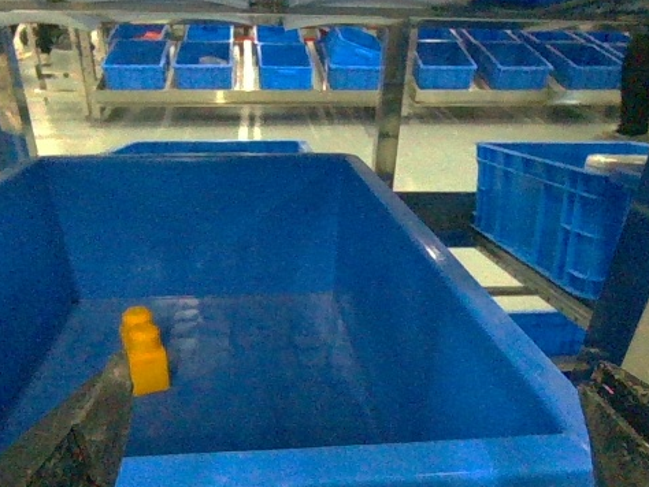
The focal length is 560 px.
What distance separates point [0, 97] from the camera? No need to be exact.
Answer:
I'd say 90 centimetres.
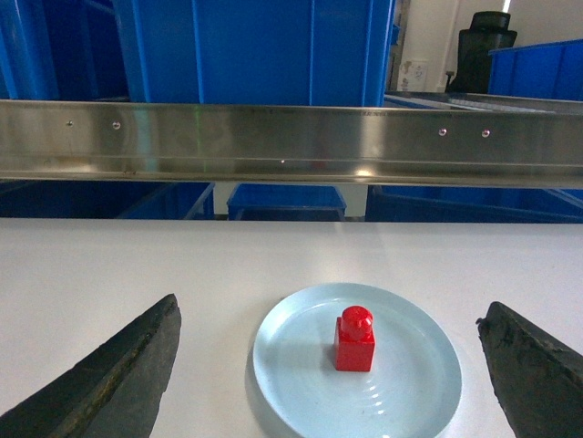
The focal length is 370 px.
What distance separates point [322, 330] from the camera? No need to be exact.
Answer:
I'd say 37 centimetres.
